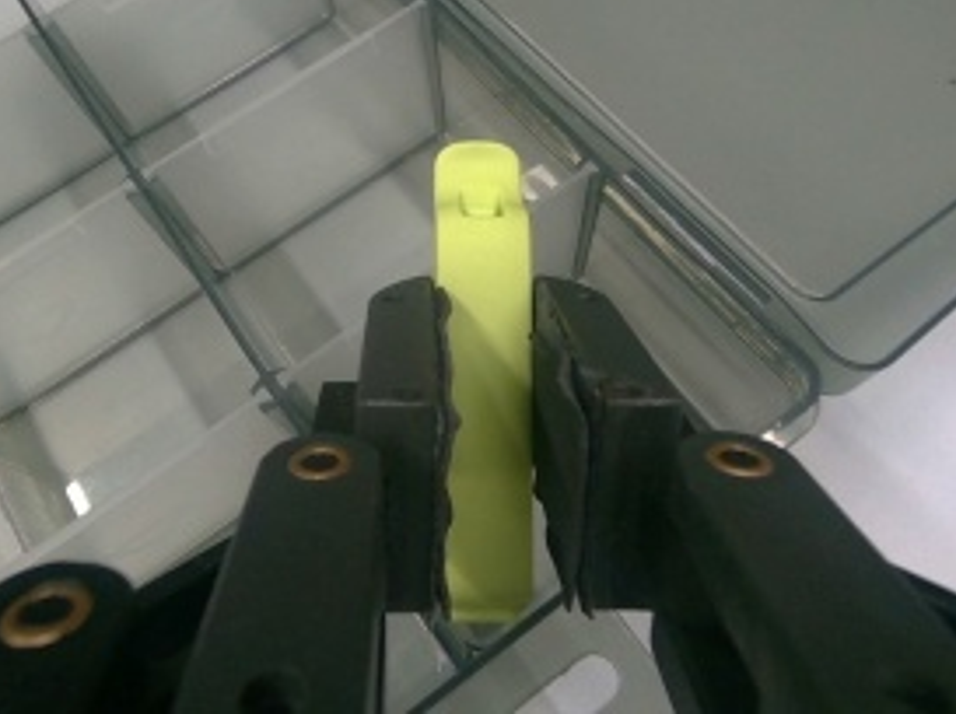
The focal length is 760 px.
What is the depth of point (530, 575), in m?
0.086
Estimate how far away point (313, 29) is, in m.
0.196
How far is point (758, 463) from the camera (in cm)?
6.8
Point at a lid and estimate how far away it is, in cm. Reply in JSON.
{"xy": [866, 85], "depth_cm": 16.9}
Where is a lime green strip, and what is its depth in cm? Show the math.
Location: (481, 215)
Edges: (483, 145), (483, 621)
Size in the image = 621 - 145 = 476 px
Real size ≈ 5.8 cm
Distance = focal length · real size / size in the image = 760 · 5.8 / 476 = 9.3 cm
